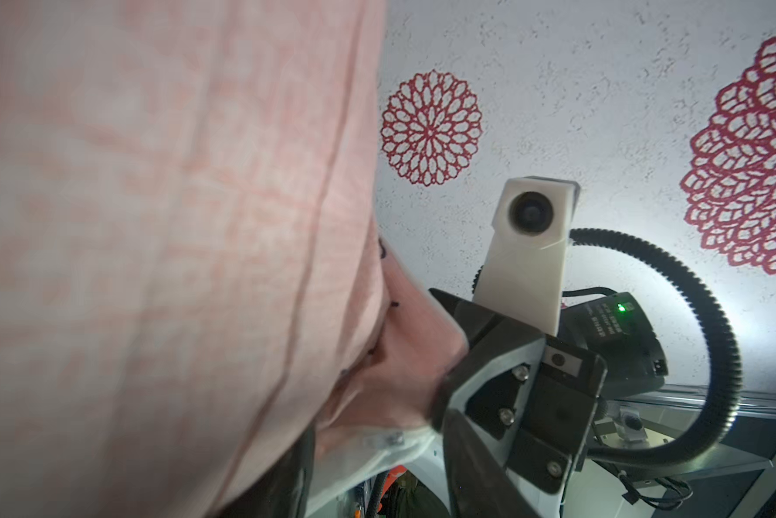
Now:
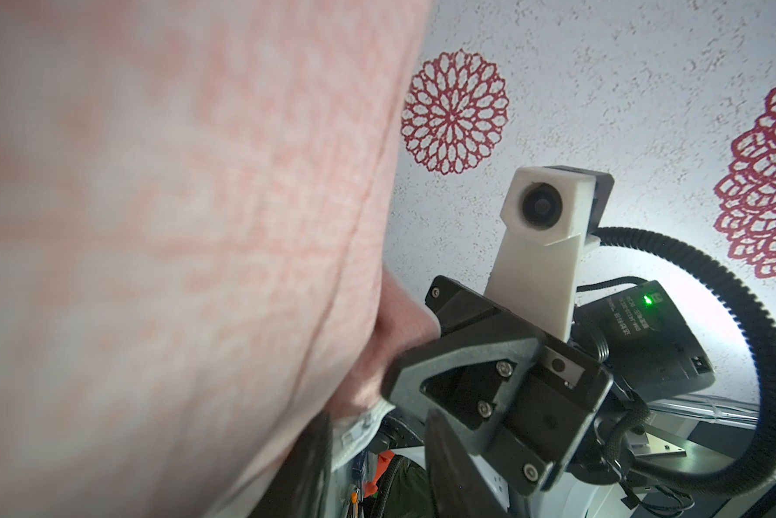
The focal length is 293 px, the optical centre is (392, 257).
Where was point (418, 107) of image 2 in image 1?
[398, 125]
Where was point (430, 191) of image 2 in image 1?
[415, 202]
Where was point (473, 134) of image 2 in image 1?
[451, 146]
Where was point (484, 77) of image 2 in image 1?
[457, 94]
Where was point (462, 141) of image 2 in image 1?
[441, 154]
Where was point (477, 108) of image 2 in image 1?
[453, 123]
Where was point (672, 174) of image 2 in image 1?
[639, 173]
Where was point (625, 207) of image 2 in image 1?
[600, 206]
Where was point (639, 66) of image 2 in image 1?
[598, 76]
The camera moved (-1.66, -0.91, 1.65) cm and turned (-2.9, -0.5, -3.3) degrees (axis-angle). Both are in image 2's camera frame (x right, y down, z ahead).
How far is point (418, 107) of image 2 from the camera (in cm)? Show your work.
In image 1: (398, 125)
Lens distortion: small, but non-square pixels can throw off triangulation
Depth ≈ 51.8 cm
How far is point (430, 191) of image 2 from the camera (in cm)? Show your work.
In image 1: (415, 202)
Lens distortion: small
Corrected for the turn = (415, 202) rotated by (2.9, 0.5, 3.3) degrees = (421, 188)
Parallax in x = 421 - 430 = -9 px, too small to triangulate
Depth ≈ 57.7 cm
